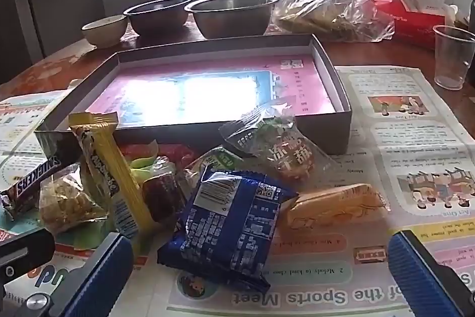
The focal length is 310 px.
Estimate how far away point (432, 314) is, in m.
0.07
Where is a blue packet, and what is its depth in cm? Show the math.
Pixel: (222, 237)
Edge pixels: (182, 211), (272, 238)
Size in the image = √((272 - 182)² + (238 - 211)²) = 94 px
Real size ≈ 5.5 cm
Distance = focal length × real size / size in the image = 310 × 5.5 / 94 = 18.1 cm
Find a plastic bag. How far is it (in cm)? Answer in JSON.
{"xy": [325, 1], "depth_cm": 42.8}
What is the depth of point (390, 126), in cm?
28.9
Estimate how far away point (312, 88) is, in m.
0.34
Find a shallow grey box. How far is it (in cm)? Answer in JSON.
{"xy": [328, 130], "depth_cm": 24.4}
